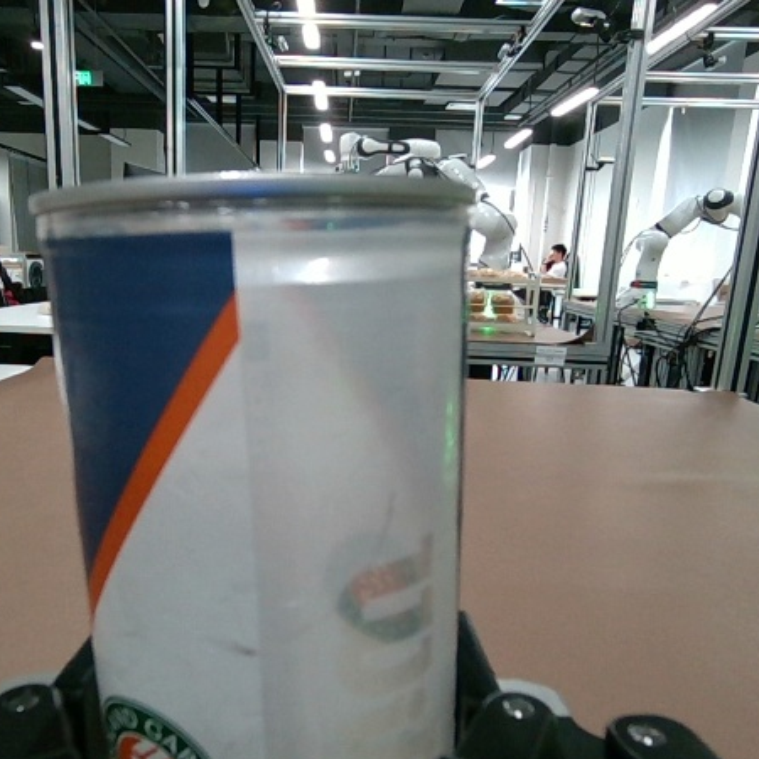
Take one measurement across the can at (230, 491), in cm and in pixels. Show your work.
Real span ≈ 6.0 cm
Opposite edges: (76, 491), (457, 491)
Apparent span = 457 − 76 = 381 px
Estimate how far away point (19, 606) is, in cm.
37.4
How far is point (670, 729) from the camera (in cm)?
10.3
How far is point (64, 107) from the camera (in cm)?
112.5
